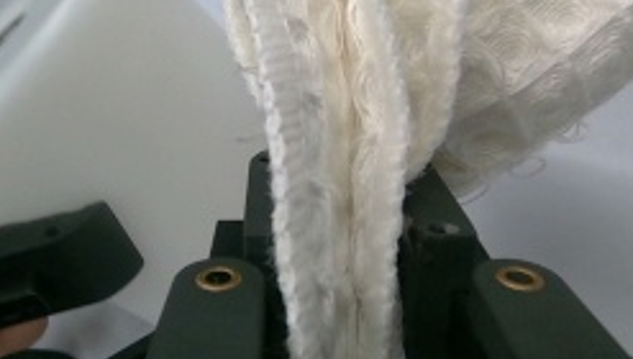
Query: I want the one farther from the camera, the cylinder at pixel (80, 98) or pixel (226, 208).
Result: pixel (226, 208)
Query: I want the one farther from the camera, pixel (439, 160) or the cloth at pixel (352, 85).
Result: pixel (439, 160)
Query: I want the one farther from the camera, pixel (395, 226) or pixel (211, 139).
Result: pixel (211, 139)
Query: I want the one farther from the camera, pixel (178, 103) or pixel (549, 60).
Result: pixel (178, 103)
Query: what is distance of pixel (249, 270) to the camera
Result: 2.9 in
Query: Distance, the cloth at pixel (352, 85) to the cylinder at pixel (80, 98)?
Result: 3.5 in
